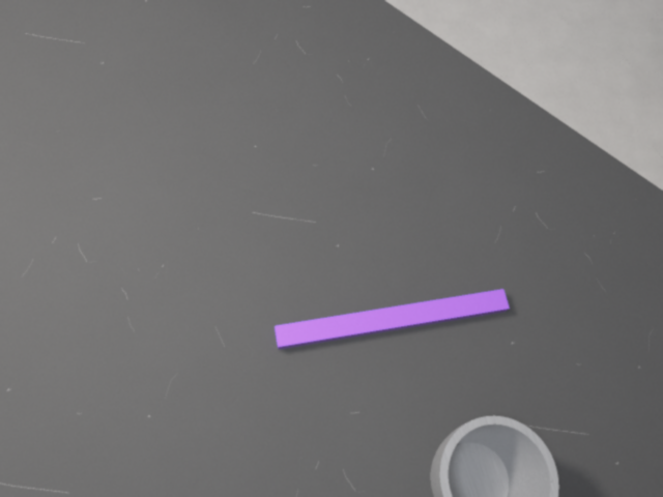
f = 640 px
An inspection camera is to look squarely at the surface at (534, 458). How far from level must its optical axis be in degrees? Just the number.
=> 3
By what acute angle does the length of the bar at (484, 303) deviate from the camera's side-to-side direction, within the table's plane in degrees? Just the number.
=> 11
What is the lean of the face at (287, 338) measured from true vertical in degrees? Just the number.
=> 90
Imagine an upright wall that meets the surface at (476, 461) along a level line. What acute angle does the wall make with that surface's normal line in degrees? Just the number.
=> 0
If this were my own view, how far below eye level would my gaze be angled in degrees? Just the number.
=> 68
